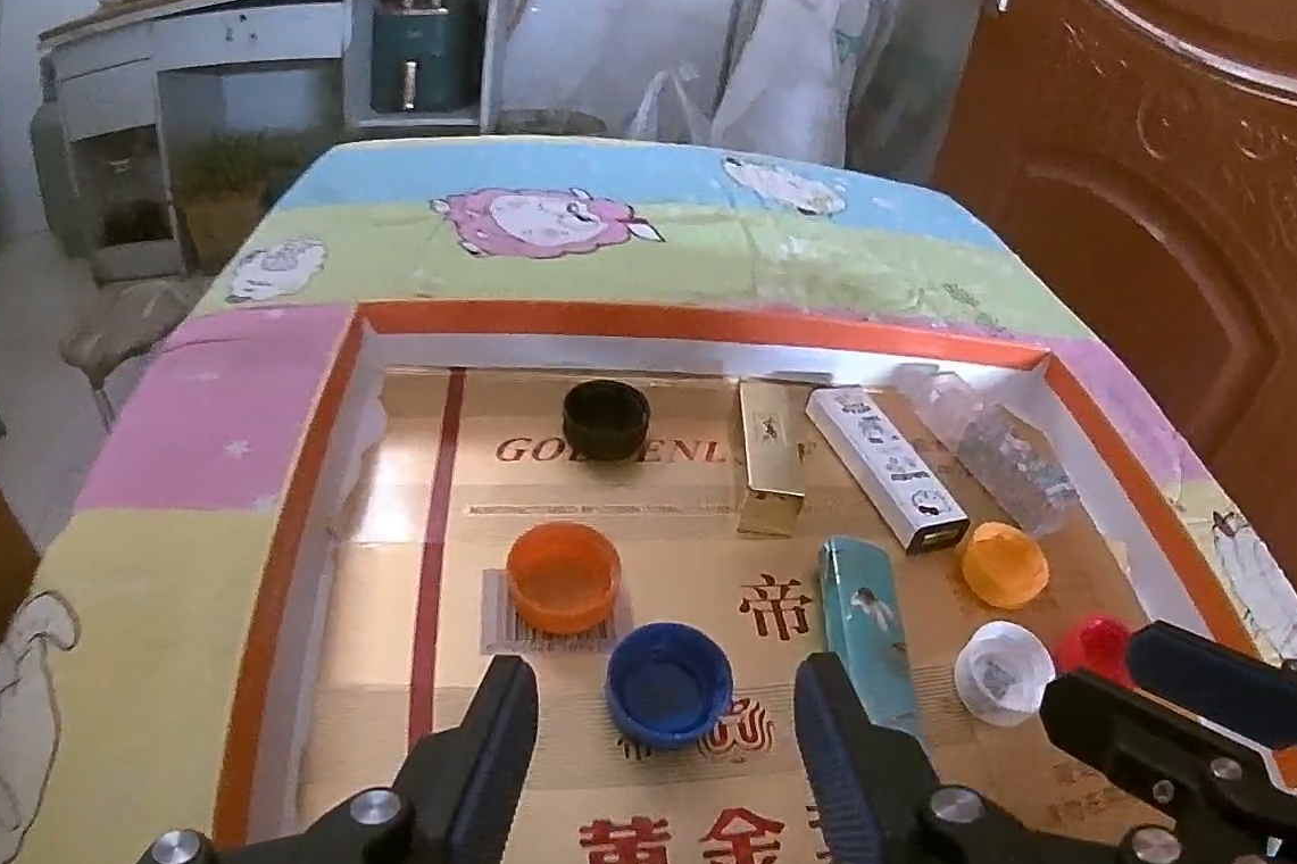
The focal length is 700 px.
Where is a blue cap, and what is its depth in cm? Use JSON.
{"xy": [667, 673], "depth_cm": 16.8}
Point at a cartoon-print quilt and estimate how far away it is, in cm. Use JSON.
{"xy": [106, 694], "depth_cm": 13.8}
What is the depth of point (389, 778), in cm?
14.5
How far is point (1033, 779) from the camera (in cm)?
16.8
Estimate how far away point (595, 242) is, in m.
0.358
